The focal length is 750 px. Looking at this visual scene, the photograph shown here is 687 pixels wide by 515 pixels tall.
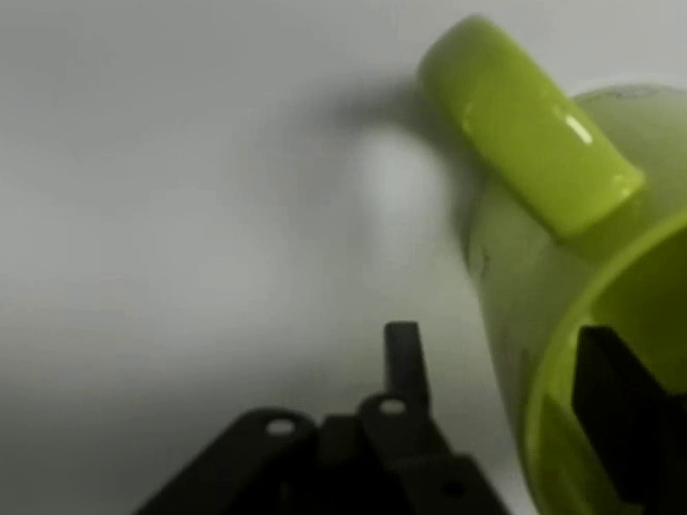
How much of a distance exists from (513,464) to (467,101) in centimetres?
13.9

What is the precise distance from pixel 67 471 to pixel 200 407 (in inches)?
2.07

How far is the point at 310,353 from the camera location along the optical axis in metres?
0.23

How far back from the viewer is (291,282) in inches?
8.81

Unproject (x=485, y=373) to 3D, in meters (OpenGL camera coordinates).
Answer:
(0.044, -0.036, -0.231)

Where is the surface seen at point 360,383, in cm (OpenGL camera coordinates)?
(0.5, -4.0, -23.4)

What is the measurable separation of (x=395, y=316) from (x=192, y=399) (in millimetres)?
70

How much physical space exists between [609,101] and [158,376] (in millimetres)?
154

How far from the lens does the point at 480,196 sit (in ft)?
0.68

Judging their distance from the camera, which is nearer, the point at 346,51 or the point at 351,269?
the point at 346,51

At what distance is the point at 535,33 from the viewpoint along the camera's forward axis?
196mm

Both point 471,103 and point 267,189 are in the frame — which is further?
point 267,189

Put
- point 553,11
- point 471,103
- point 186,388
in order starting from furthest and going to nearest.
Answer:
1. point 186,388
2. point 553,11
3. point 471,103

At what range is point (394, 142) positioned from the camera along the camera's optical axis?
0.681ft

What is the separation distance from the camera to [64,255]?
8.81 inches

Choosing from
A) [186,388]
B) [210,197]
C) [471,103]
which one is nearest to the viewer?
[471,103]

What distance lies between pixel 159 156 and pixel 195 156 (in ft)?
0.03

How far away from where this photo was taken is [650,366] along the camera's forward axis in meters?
0.22

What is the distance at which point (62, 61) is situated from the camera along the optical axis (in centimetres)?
20.4

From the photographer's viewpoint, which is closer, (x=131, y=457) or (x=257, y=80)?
(x=257, y=80)

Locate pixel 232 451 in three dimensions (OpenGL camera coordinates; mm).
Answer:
(-16, -29, -112)

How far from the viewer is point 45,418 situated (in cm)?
24.4

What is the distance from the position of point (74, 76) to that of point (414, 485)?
0.16m
